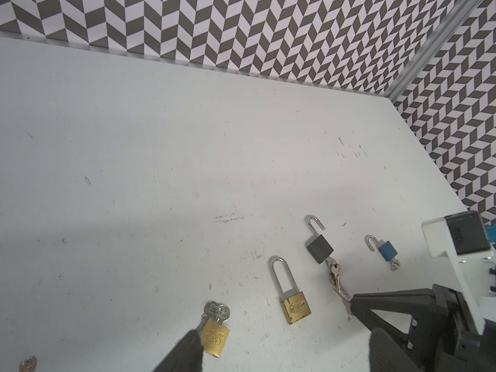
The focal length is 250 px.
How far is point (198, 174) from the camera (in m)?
0.34
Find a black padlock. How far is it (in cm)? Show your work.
Location: (319, 247)
Edges: (307, 216), (324, 260)
Apparent span = sqrt((324 - 307)^2 + (260 - 216)^2) = 47 px
Actual span: about 6.6 cm
Distance from the camera = focal length * actual span / apparent span = 250 * 6.6 / 47 = 35.1 cm
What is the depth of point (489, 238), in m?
0.21
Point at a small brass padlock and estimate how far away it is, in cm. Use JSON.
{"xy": [297, 310], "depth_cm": 29.6}
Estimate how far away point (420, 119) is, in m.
0.75
